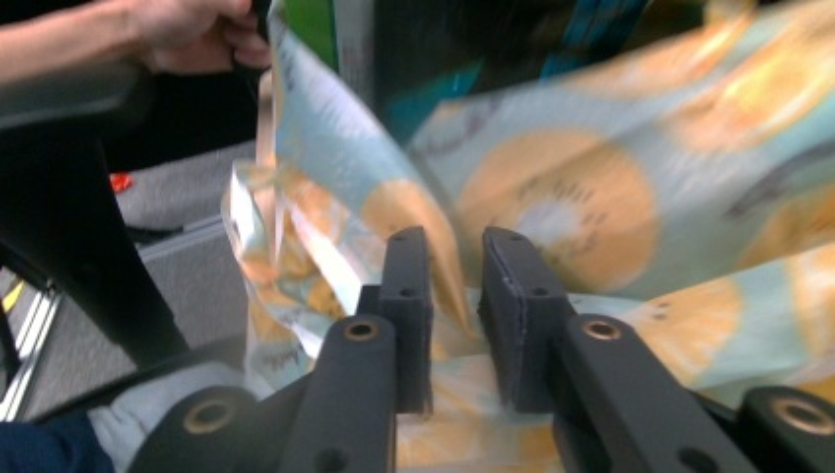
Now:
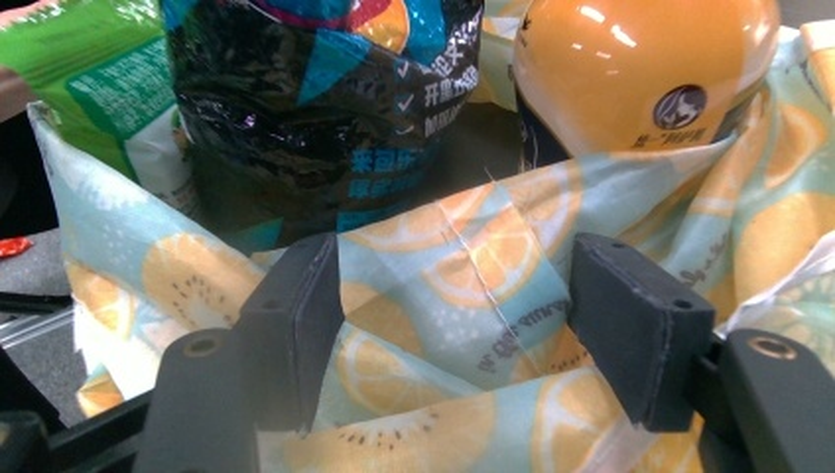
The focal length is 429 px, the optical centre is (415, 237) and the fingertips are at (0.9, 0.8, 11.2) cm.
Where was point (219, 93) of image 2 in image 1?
out of view
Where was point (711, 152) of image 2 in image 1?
out of view
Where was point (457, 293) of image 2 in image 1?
[696, 138]
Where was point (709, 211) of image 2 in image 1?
out of view
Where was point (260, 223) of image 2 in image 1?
[458, 68]
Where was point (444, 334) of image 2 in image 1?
[679, 186]
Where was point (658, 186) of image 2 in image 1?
out of view
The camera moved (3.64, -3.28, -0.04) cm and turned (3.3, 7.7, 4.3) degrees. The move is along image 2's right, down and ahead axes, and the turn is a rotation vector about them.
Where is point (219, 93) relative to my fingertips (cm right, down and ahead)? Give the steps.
Same point in image 1: out of view, so can't triangulate
Depth ≈ 10.0 cm
Right of the camera = (x - centre x) * depth / focal length = (219 - 415) * 10.0 / 429 = -4.6 cm
Down from the camera = (y - centre y) * depth / focal length = (93 - 237) * 10.0 / 429 = -3.4 cm
From the fingertips = (right, down, depth) - fingertips = (-4.6, -3.4, 10.0) - (0.9, 0.8, 11.2) = (-5.5, -4.2, -1.2) cm
Between the fingers? no
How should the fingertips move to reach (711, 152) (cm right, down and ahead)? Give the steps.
Same point in image 1: out of view, so can't triangulate
Depth ≈ 8.7 cm
Right of the camera = (x - centre x) * depth / focal length = (711 - 415) * 8.7 / 429 = 6.0 cm
Down from the camera = (y - centre y) * depth / focal length = (152 - 237) * 8.7 / 429 = -1.7 cm
From the fingertips = (right, down, depth) - fingertips = (6.0, -1.7, 8.7) - (0.9, 0.8, 11.2) = (5.1, -2.5, -2.5) cm
Between the fingers? no
